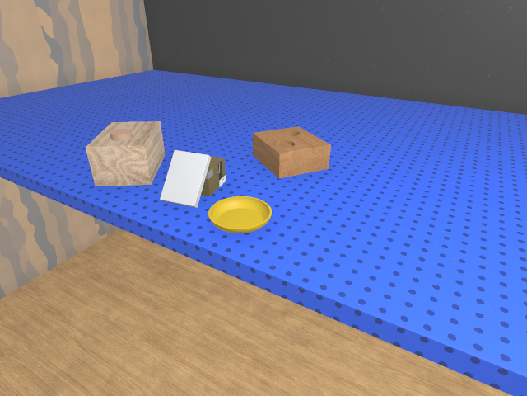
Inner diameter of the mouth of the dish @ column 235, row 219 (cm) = 7.9
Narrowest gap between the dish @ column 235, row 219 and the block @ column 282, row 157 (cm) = 10.1
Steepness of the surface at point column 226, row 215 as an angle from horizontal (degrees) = 2
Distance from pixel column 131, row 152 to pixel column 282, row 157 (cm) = 23.8
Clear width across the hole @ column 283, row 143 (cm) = 3.9
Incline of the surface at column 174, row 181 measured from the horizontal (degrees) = 48
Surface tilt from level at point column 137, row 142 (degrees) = 1
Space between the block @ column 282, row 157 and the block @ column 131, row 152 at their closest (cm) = 17.1
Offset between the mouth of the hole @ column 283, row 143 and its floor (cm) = 0.8
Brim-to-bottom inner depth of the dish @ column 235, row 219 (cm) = 1.3
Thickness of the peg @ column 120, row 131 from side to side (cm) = 3.4
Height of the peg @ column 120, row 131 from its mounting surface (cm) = 0.9
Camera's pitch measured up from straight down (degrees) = 61
